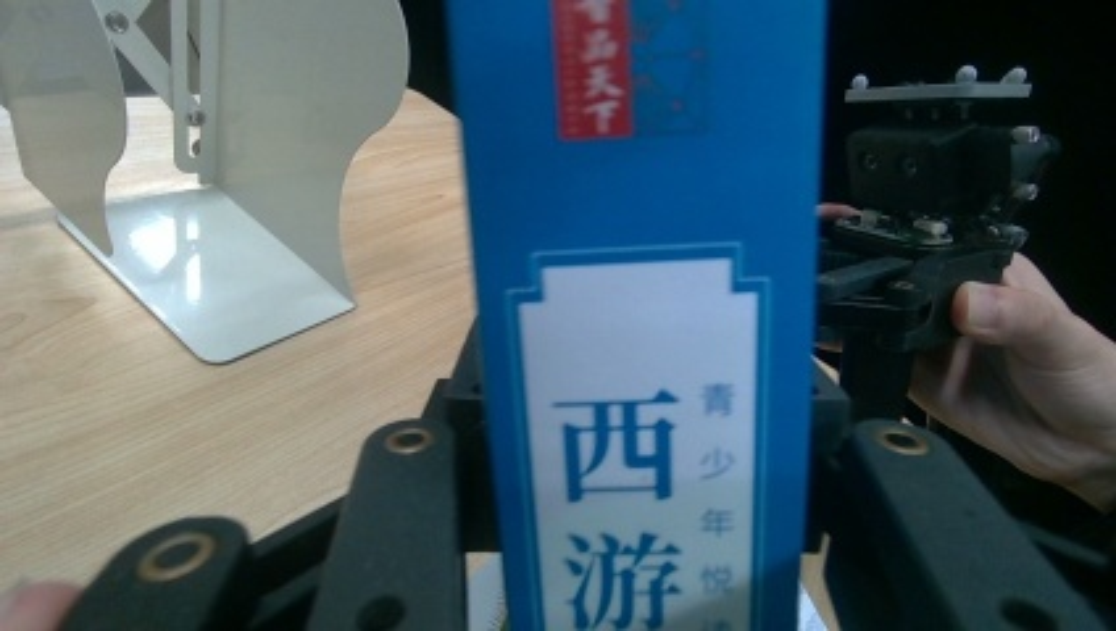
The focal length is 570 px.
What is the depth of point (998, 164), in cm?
19.2
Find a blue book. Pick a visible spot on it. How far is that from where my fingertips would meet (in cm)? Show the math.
Where the fingertips would meet: at (607, 353), depth ≈ 11.4 cm
Blue book: at (640, 101), depth ≈ 5.1 cm
Forward = object depth - fingertip depth = 5.1 - 11.4 = -6.3 cm
Right of the fingertips ≈ -0.2 cm
Down from the fingertips ≈ -2.7 cm
Distance = sqrt(forward^2 + right^2 + down^2) = sqrt((-6.3)^2 + (-0.2)^2 + (-2.7)^2) = 6.9 cm
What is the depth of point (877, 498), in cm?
6.4
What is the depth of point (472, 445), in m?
0.080
